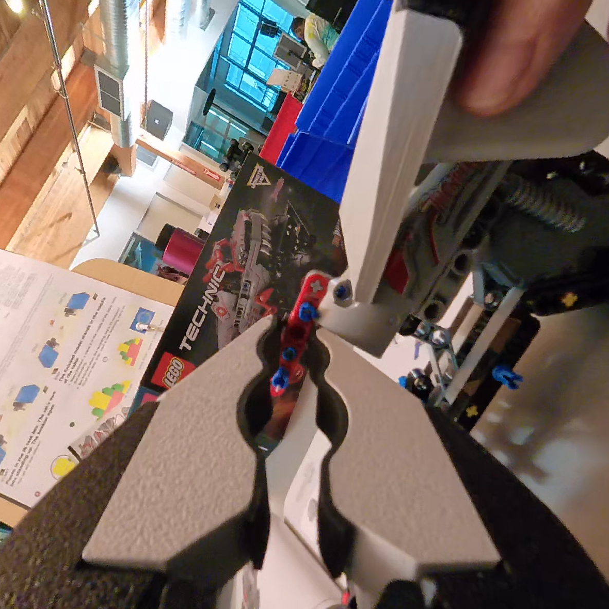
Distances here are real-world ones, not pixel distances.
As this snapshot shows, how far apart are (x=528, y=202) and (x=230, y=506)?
0.388 feet

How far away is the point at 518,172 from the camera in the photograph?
0.131 m

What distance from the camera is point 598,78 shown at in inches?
4.21

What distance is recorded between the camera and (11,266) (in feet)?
1.917

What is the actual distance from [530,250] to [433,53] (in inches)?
2.70

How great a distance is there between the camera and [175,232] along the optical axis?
65.5 centimetres

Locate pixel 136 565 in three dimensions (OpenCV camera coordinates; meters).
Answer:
(-0.026, 0.040, 0.057)

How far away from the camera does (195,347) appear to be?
37.6 centimetres

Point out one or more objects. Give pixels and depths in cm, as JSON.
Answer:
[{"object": "printed sheet", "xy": [15, 367], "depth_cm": 51.5}, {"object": "short red beam", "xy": [294, 345], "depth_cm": 13.8}, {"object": "box", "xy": [256, 259], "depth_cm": 42.2}, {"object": "model", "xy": [551, 227], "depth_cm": 13.4}]

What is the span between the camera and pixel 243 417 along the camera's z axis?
9.0cm

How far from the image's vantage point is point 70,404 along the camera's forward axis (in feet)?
1.595

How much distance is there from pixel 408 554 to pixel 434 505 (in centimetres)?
1.2

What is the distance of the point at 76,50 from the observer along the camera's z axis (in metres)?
5.380

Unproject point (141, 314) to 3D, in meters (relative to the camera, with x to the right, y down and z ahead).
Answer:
(-0.210, 0.019, 0.528)

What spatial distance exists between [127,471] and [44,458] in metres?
0.500
